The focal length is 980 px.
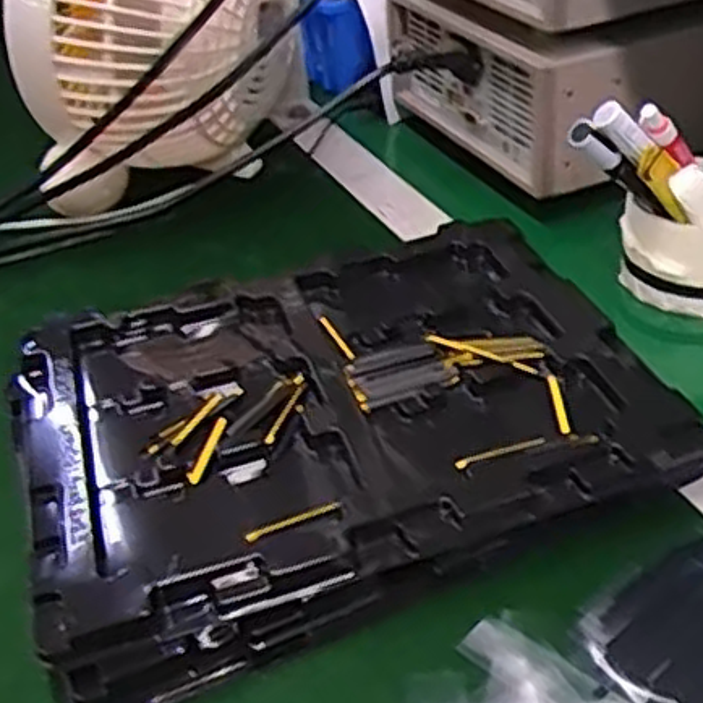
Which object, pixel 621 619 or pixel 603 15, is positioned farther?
pixel 603 15

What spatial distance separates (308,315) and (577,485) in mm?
188

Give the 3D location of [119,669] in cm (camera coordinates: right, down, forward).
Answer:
(-8.1, 11.1, 35.0)

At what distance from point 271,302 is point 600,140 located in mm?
188

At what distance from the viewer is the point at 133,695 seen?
13.84 inches

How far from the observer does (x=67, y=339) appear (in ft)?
1.654

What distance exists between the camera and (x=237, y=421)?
43.3cm

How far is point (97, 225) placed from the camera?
2.072 ft

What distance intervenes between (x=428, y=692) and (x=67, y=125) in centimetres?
41.5

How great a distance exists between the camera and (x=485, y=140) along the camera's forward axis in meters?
0.650

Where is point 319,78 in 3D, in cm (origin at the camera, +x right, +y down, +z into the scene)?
(-2.6, -22.7, 80.4)

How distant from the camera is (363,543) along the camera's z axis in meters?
0.375

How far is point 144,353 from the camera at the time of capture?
20.17 inches

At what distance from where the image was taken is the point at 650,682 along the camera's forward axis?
0.338m

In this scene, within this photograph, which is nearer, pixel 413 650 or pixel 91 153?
pixel 413 650

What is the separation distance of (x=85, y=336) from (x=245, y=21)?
0.228m

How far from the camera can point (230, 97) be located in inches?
23.87

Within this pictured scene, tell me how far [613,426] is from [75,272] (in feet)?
1.175

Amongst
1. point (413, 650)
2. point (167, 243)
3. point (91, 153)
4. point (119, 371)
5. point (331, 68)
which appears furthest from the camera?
point (331, 68)

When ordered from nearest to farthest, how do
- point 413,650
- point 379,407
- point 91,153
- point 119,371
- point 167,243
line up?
1. point 413,650
2. point 379,407
3. point 119,371
4. point 91,153
5. point 167,243

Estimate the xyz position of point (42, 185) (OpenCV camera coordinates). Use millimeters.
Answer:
(-177, -96, 565)

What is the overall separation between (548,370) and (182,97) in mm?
286

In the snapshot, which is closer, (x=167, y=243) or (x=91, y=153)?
(x=91, y=153)
